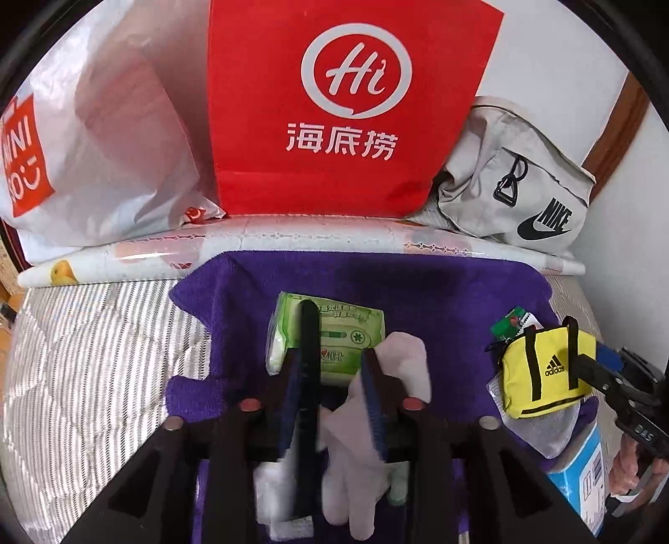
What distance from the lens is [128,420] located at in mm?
123

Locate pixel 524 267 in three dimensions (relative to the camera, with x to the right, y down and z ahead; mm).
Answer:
(226, -27, 238)

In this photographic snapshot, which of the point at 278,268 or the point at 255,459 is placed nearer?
the point at 255,459

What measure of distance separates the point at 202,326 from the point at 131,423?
97 millimetres

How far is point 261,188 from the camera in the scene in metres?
0.222

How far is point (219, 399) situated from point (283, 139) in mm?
193

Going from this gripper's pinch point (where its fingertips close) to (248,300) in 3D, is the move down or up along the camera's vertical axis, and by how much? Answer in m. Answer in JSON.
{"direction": "up", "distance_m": 0.028}

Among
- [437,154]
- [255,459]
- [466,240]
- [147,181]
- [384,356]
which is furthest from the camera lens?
[466,240]

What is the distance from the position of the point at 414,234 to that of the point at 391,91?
128 millimetres

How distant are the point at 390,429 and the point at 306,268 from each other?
131mm

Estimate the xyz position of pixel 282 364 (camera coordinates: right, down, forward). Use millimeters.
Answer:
(-21, 32, 107)

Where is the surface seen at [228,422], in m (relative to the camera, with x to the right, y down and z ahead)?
(-0.032, 0.042, 0.070)

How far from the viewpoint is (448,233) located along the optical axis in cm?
24.0

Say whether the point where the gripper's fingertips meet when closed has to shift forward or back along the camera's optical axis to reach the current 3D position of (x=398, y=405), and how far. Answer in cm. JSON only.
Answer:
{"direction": "back", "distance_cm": 5.1}

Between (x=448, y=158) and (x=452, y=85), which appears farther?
(x=448, y=158)

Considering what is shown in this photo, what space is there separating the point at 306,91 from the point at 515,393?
288 millimetres

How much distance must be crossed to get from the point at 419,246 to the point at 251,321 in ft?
0.494

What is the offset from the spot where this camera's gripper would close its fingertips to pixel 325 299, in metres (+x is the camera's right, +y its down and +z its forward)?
(-0.003, -0.029, 0.044)

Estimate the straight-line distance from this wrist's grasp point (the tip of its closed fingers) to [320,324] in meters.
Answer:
0.032

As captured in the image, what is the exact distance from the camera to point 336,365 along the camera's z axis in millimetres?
150

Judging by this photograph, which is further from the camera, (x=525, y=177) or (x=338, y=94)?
(x=525, y=177)

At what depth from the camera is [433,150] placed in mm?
206

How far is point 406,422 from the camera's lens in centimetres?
7.2

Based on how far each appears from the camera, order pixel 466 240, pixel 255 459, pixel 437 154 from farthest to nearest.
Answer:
1. pixel 466 240
2. pixel 437 154
3. pixel 255 459

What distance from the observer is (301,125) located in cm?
17.3

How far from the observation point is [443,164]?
22.4 cm

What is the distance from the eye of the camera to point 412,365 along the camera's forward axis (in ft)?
0.404
